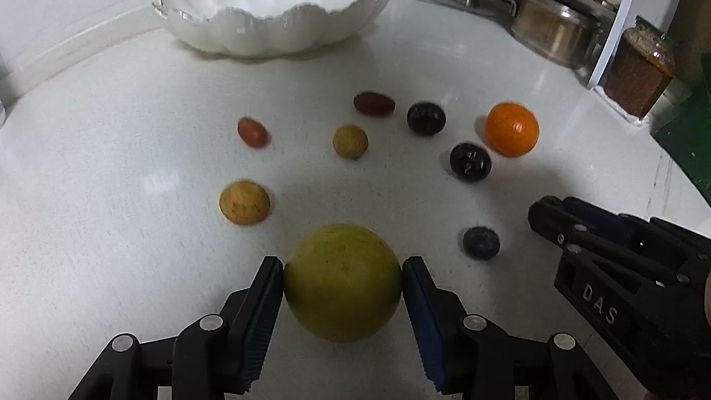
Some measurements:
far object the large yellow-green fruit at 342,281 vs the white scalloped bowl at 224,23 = the white scalloped bowl
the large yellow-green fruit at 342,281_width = 4 centimetres
